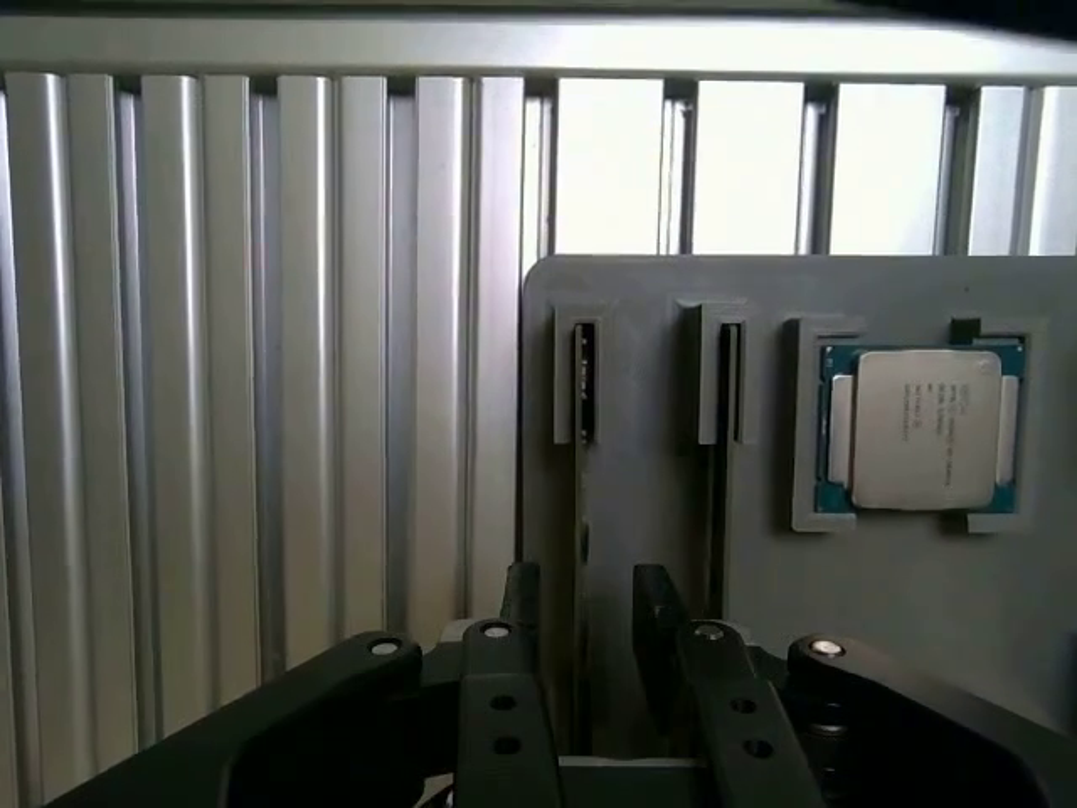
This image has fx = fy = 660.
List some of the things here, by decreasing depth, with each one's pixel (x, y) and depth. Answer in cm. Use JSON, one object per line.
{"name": "gray plastic tray", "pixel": [700, 460], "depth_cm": 18.9}
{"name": "silver computer processor", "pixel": [926, 430], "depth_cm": 17.2}

